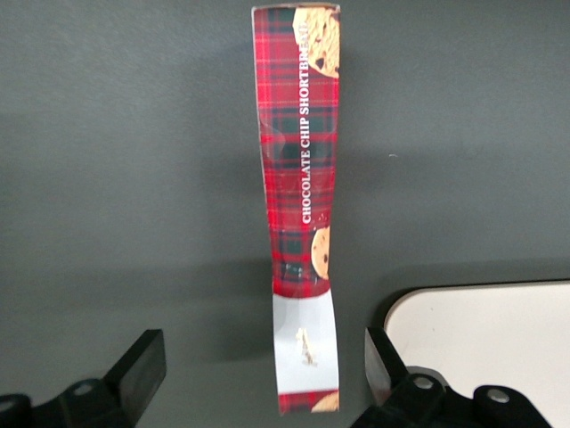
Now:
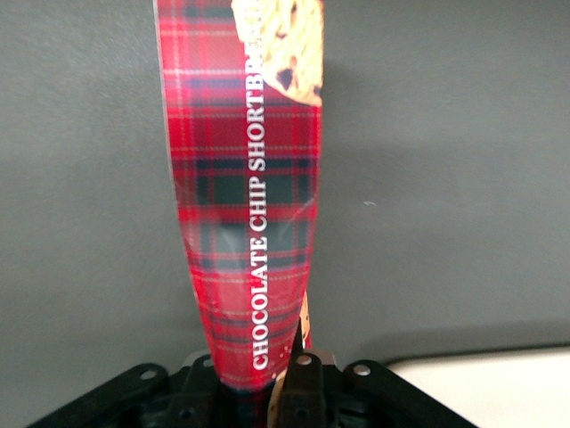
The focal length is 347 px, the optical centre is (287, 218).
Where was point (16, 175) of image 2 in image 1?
[125, 129]
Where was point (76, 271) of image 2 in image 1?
[164, 206]
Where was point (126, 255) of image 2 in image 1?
[202, 193]
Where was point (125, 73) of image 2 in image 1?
[208, 51]
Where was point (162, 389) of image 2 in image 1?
on the gripper
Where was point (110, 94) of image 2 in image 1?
[197, 67]
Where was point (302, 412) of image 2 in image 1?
on the gripper
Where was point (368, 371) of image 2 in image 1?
on the gripper
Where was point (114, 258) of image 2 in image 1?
[193, 195]
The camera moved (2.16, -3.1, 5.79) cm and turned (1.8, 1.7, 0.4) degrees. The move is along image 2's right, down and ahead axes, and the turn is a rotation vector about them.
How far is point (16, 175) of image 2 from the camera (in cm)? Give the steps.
Match in image 1: (125, 129)
Lens distortion: small
With the camera's turn undone = (125, 129) rotated by (-1.8, -1.7, -0.4) degrees = (113, 141)
Shift in x = 113 − 16 = 97 px
Pixels from centre = 113 − 287 = -174 px
Depth = (focal length × move right − pixels from centre × move ahead) / shift = (347 × 2.16 − (-174) × 5.79) / 97 = (749.52 − (-1007.46)) / 97 = 1756.98 / 97 = 18.1 cm
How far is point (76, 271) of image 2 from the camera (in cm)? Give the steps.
Match in image 1: (164, 206)
Lens distortion: small
With the camera's turn undone = (164, 206) rotated by (-1.8, -1.7, -0.4) degrees = (152, 218)
Shift in x = 152 − 76 = 76 px
Pixels from centre = 152 − 287 = -135 px
Depth = (focal length × move right − pixels from centre × move ahead) / shift = (347 × 2.16 − (-135) × 5.79) / 76 = (749.52 − (-781.65)) / 76 = 1531.17 / 76 = 20.1 cm
